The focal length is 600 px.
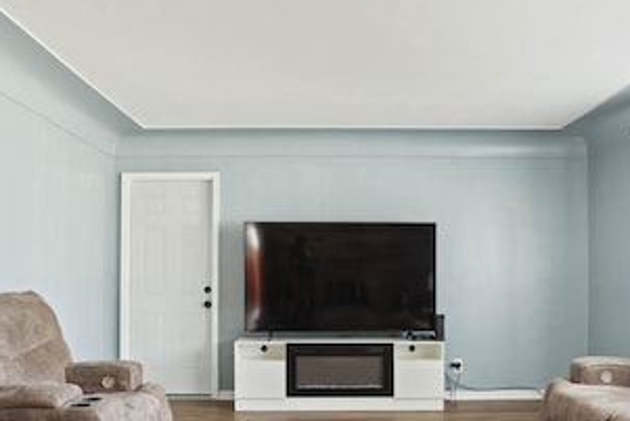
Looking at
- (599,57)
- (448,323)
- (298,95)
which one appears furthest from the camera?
(448,323)

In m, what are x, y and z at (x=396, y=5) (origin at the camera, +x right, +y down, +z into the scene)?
(0.41, -0.99, 3.11)

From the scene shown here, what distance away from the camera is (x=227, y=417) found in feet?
15.6

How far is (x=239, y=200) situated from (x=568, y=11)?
344 centimetres

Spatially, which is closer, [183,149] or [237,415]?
[237,415]

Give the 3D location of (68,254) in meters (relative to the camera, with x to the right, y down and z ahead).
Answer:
(-1.92, 0.37, 4.74)

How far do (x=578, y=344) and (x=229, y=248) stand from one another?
3.51m

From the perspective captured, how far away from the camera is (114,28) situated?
11.3ft

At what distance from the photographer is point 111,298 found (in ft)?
18.4

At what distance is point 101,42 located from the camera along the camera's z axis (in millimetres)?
3644

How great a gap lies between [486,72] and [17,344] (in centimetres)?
330

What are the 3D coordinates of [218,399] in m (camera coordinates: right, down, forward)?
(-0.90, 1.79, 5.50)

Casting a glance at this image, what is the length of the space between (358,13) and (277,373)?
3137mm

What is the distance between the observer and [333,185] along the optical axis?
229 inches

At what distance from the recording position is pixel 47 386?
283 cm

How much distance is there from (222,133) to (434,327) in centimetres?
268

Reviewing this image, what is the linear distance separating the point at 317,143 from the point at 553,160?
7.52ft

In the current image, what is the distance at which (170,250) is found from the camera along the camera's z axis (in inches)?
227

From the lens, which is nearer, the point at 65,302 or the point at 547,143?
the point at 65,302

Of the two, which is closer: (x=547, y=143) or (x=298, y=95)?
(x=298, y=95)

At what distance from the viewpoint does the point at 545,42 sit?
3.57 meters

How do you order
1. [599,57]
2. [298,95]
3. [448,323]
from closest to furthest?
[599,57] → [298,95] → [448,323]

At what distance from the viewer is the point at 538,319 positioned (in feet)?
18.7
